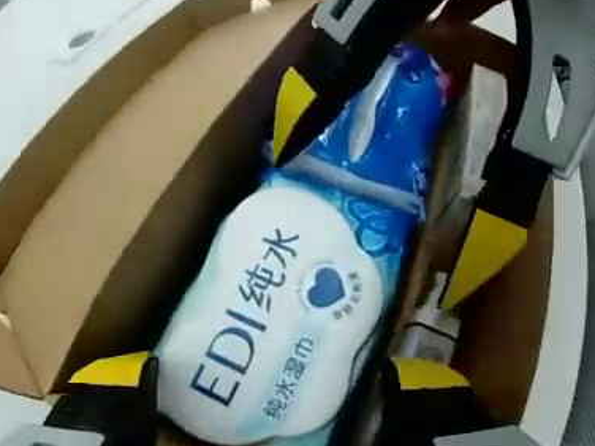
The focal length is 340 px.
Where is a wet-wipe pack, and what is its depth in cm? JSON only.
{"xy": [265, 348], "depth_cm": 11.9}
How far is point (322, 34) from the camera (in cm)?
12.3
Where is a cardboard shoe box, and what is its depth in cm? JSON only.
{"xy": [84, 247], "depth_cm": 13.4}
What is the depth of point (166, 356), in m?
0.123
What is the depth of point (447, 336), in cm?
14.5
